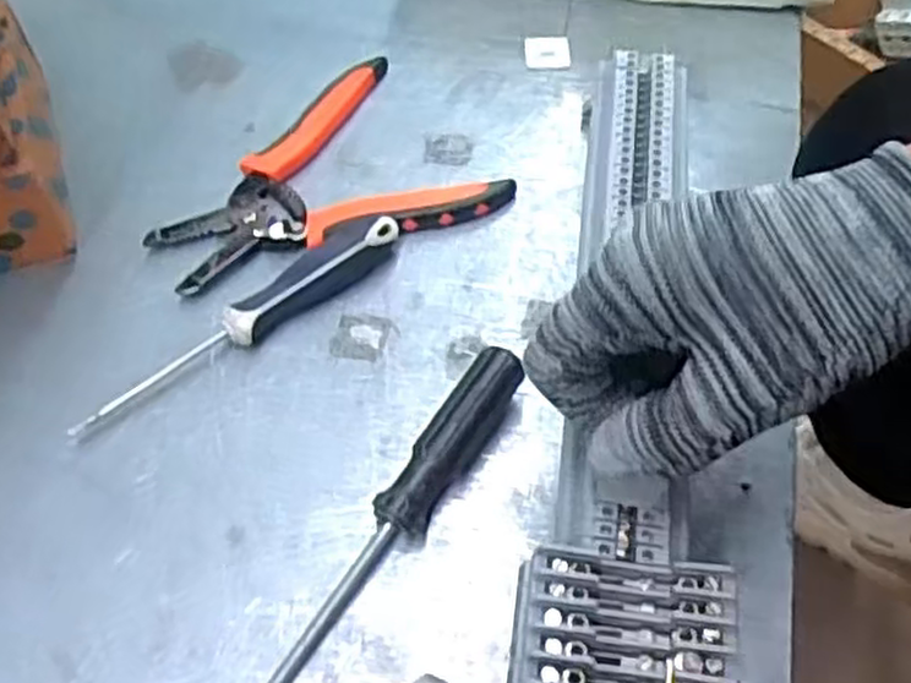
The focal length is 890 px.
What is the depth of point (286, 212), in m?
0.43
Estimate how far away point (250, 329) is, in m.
0.37
